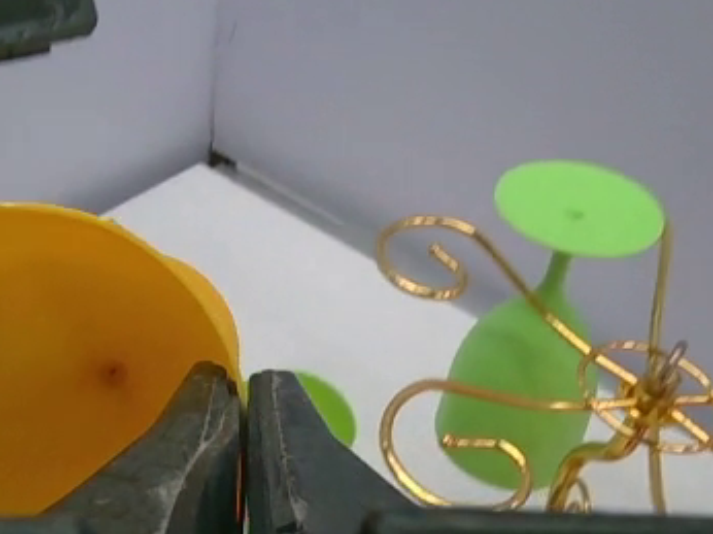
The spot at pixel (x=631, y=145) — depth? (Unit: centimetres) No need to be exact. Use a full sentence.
Seen from the camera, the spot at pixel (x=631, y=145) lies at a depth of 71 centimetres.
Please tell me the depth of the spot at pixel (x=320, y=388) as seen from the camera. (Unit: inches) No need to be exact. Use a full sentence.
The z-distance from the camera to the spot at pixel (x=320, y=388) is 21 inches.
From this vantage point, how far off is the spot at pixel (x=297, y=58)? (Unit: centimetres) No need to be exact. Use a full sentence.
From where the picture was taken, the spot at pixel (x=297, y=58) is about 89 centimetres away.
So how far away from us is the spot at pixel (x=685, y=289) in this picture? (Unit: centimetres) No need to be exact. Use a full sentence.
The distance from the camera to the spot at pixel (x=685, y=289) is 75 centimetres.
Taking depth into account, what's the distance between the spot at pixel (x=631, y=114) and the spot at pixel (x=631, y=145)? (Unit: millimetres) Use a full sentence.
From the spot at pixel (x=631, y=114) to the spot at pixel (x=631, y=145) it is 27 millimetres.
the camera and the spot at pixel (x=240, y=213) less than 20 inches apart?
No.
